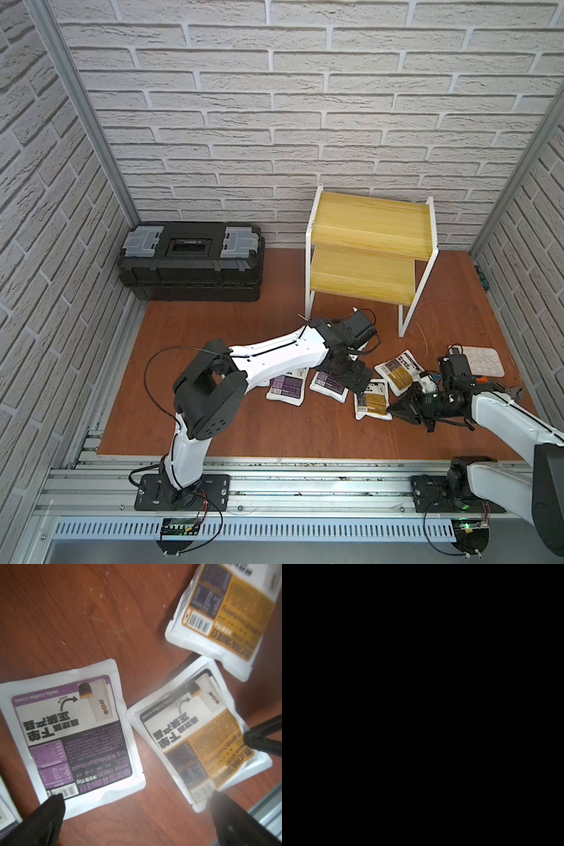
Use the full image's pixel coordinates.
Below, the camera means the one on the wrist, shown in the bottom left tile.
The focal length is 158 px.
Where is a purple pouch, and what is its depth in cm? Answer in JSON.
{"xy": [73, 734], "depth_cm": 14.5}
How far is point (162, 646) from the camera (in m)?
0.15
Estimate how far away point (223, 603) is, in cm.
15.0
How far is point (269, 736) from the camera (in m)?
0.20
